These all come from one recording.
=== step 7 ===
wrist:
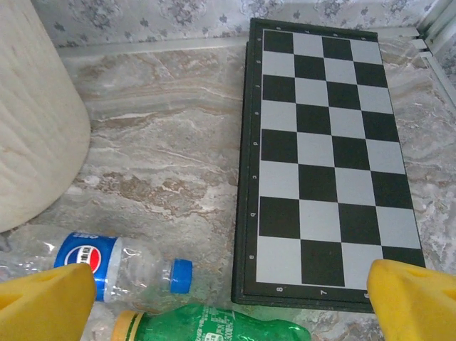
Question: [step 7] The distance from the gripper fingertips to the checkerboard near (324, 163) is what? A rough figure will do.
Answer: roughly 0.23 m

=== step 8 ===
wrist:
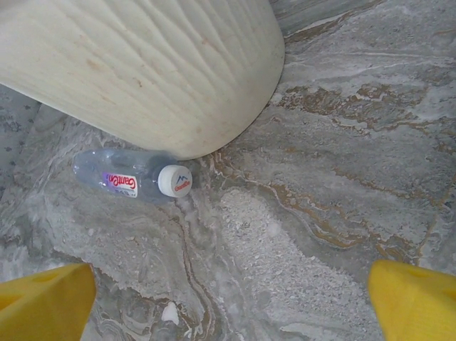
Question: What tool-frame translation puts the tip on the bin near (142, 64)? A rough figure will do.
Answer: Go 0.06 m to the left, 0.06 m up and 0.13 m forward.

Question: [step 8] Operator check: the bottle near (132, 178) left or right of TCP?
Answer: Pretty sure it's left.

